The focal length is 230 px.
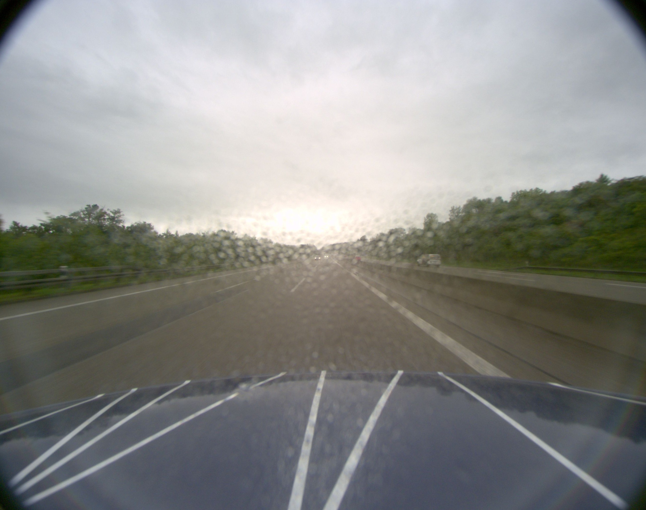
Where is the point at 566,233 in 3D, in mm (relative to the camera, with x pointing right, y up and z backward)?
(28930, 2827, -27133)

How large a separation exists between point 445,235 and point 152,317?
64.8 meters

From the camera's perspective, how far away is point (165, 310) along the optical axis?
7526 millimetres

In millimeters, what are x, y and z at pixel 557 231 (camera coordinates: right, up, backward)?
(28358, 3168, -27558)

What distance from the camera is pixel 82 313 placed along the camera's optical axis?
7.40 metres

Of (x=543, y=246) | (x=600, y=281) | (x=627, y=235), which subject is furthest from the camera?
(x=543, y=246)

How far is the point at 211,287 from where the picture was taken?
12987 millimetres

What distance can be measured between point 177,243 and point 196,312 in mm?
27955

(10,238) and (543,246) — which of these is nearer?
(10,238)

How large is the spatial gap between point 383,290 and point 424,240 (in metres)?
67.8

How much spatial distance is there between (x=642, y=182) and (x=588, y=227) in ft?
39.6

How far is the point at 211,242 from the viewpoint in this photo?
38.7 meters

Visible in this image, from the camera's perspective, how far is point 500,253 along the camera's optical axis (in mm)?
35421

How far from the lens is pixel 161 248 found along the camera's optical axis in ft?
87.3

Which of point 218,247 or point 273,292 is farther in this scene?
point 218,247

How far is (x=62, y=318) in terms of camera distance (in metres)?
6.77

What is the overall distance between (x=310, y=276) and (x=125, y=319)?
12299 mm

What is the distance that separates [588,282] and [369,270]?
14.9 m

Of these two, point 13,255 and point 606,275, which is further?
point 606,275

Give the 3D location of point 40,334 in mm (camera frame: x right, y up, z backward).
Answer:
(-6708, -1804, -5357)

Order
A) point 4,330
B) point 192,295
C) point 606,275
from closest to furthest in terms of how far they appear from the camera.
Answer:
point 4,330
point 192,295
point 606,275

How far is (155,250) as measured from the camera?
27.8 meters

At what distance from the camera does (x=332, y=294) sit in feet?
30.7
